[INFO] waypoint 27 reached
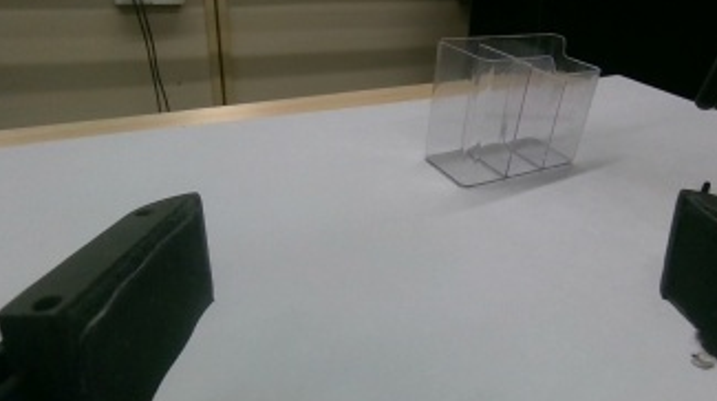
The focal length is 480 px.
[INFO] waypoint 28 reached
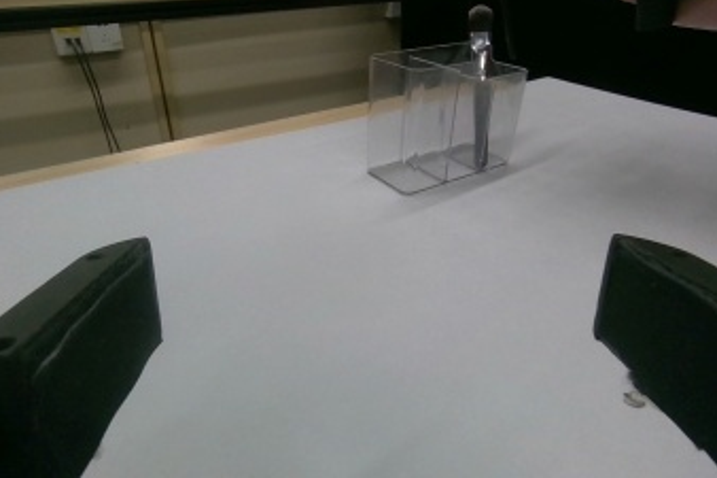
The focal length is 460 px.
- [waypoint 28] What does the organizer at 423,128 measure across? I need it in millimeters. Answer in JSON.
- {"estimate_mm": 129}
